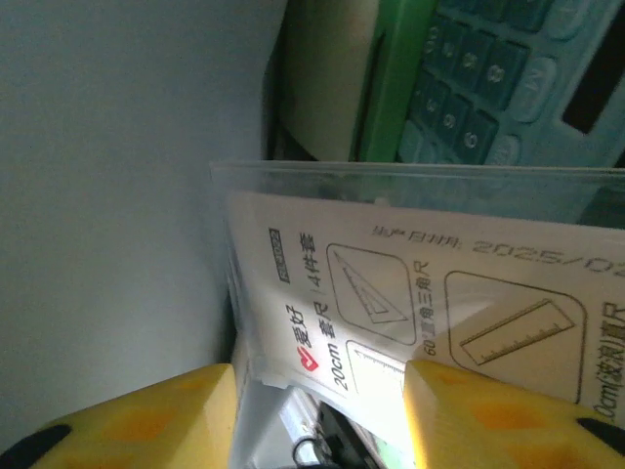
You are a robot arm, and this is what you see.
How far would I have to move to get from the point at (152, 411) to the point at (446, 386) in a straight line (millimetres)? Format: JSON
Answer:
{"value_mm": 56}
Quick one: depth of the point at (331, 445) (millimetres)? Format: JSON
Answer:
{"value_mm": 375}
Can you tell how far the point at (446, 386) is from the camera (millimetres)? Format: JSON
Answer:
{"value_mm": 75}
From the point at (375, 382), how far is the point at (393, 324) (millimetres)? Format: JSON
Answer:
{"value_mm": 23}
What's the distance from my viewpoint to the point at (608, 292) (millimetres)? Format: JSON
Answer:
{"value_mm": 59}
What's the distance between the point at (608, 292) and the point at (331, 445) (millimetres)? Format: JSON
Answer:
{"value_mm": 374}
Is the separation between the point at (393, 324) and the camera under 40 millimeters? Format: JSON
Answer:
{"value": false}
